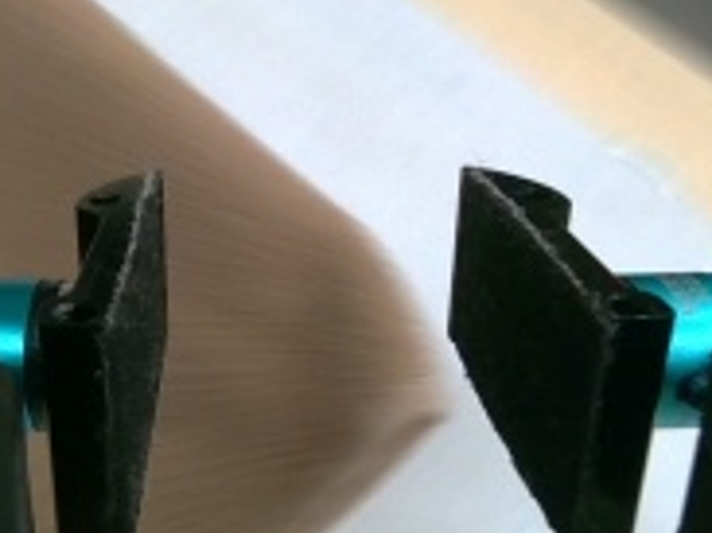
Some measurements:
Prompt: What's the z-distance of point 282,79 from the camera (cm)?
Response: It's about 29.9 cm away.

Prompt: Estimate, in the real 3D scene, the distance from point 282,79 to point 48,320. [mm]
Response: My estimate is 236 mm.

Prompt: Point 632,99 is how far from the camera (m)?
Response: Looks like 0.321 m.

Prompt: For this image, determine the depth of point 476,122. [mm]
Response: Around 308 mm.

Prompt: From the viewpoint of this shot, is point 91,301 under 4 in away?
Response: yes

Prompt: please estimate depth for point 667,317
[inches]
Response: I'd say 3.2 in.

